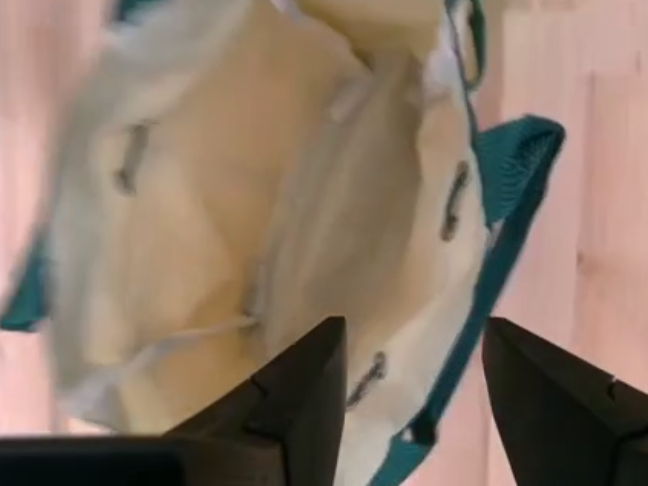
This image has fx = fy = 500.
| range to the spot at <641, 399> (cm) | 6.2 |
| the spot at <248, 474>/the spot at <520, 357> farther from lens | spot at <520, 357> |
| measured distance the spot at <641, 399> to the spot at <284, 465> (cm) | 4.8 |
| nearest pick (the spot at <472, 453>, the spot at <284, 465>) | spot at <284, 465> |
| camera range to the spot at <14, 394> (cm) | 34.5 |
